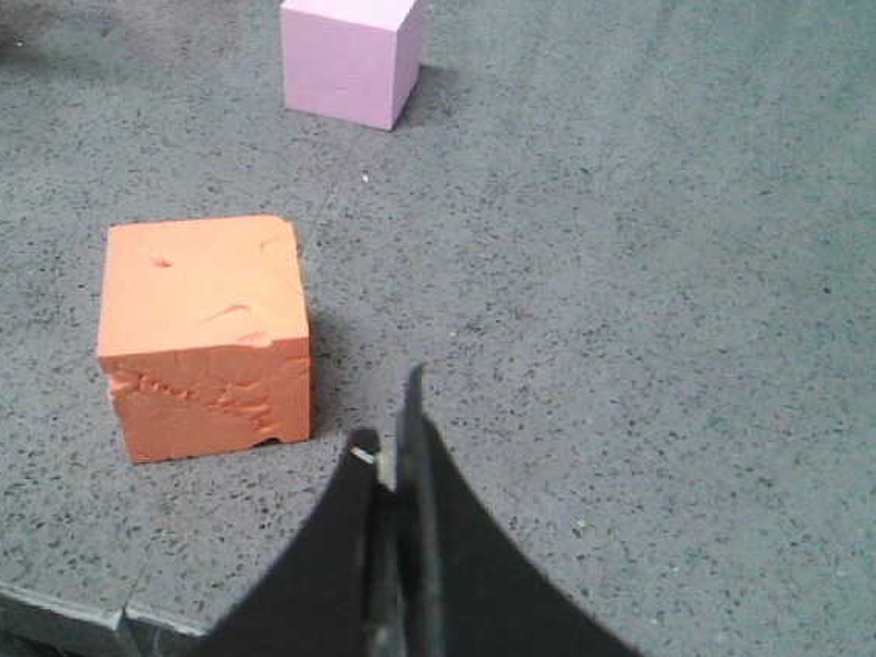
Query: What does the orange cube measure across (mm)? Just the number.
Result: 63
